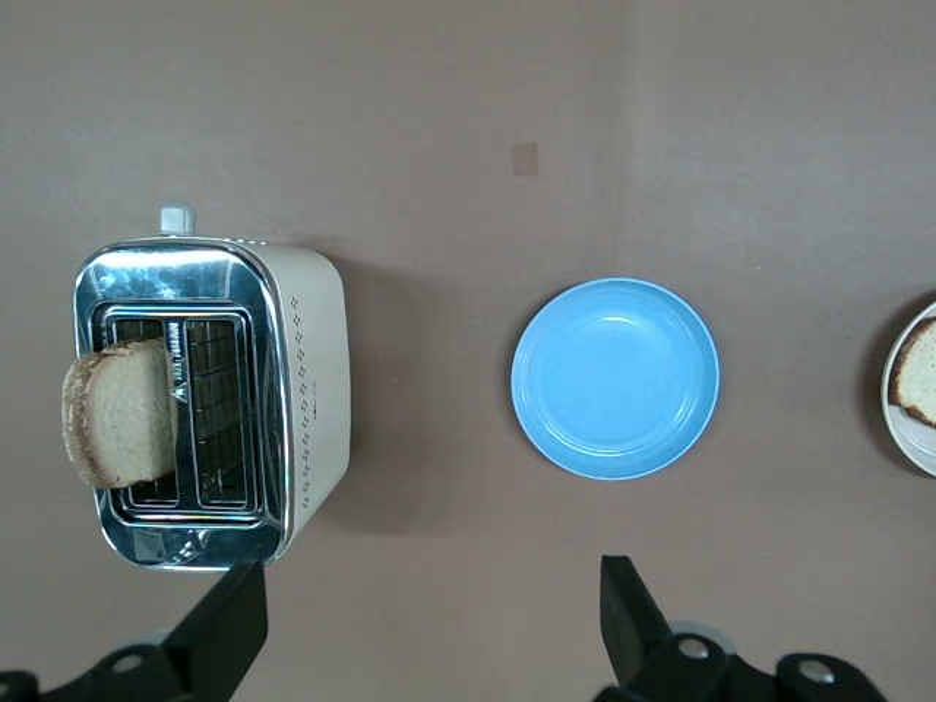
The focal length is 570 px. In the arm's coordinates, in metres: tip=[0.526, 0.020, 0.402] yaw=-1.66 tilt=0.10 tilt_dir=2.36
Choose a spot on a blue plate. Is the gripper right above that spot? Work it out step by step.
Blue plate: pixel (616, 361)
Where the gripper would land: (489, 350)
Error right in the image ≈ 0.124 m
Error up in the image ≈ -0.011 m
Image right, in the arm's axes = (cos(yaw), sin(yaw)) = (cos(-1.66), sin(-1.66)) = (-0.089, -0.996)
Image up, in the arm's axes = (-sin(yaw), cos(yaw)) = (0.996, -0.089)
Move = error right * image right + error up * image up = 0.124 * (-0.089, -0.996) + (-0.011) * (0.996, -0.089) = (-0.022, -0.123) m
Target = tip + move = (0.526, 0.020) + (-0.022, -0.123) = (0.504, -0.103) m
Distance to move = sqrt((-0.022)^2 + (-0.123)^2) = 0.125 m
Lined up (within 0.02 m)? 0.125 >= 0.02, so no
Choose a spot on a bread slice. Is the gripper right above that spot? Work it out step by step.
Bread slice: pixel (119, 402)
Where the gripper would land: (489, 350)
Error right in the image ≈ -0.243 m
Error up in the image ≈ 0.000 m
Image right, in the arm's axes = (cos(yaw), sin(yaw)) = (cos(-1.66), sin(-1.66)) = (-0.089, -0.996)
Image up, in the arm's axes = (-sin(yaw), cos(yaw)) = (0.996, -0.089)
Move = error right * image right + error up * image up = -0.243 * (-0.089, -0.996) + 0.000 * (0.996, -0.089) = (0.022, 0.242) m
Target = tip + move = (0.526, 0.020) + (0.022, 0.242) = (0.548, 0.262) m
Distance to move = sqrt(0.022^2 + 0.242^2) = 0.243 m
Lined up (within 0.02 m)? 0.243 >= 0.02, so no
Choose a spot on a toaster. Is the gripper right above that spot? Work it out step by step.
Toaster: pixel (244, 313)
Where the gripper would land: (489, 350)
Error right in the image ≈ -0.162 m
Error up in the image ≈ 0.057 m
Image right, in the arm's axes = (cos(yaw), sin(yaw)) = (cos(-1.66), sin(-1.66)) = (-0.089, -0.996)
Image up, in the arm's axes = (-sin(yaw), cos(yaw)) = (0.996, -0.089)
Move = error right * image right + error up * image up = -0.162 * (-0.089, -0.996) + 0.057 * (0.996, -0.089) = (0.071, 0.156) m
Target = tip + move = (0.526, 0.020) + (0.071, 0.156) = (0.597, 0.176) m
Distance to move = sqrt(0.071^2 + 0.156^2) = 0.171 m
Lined up (within 0.02 m)? 0.171 >= 0.02, so no
